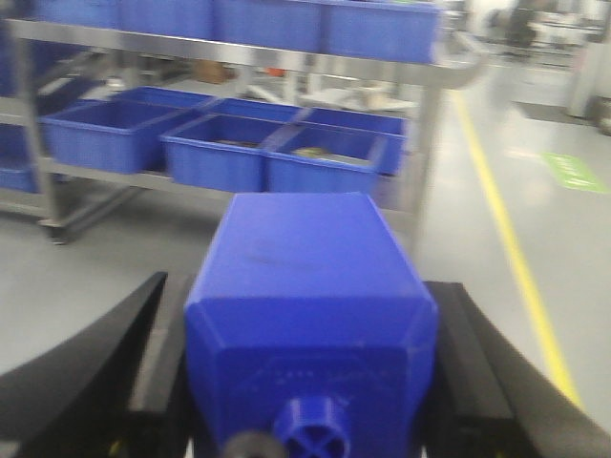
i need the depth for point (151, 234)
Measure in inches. 85 in
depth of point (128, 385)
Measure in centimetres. 8 cm
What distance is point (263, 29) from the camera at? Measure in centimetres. 148 cm
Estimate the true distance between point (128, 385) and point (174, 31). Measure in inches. 64 in
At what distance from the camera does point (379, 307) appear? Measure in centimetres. 8 cm
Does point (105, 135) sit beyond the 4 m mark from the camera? no
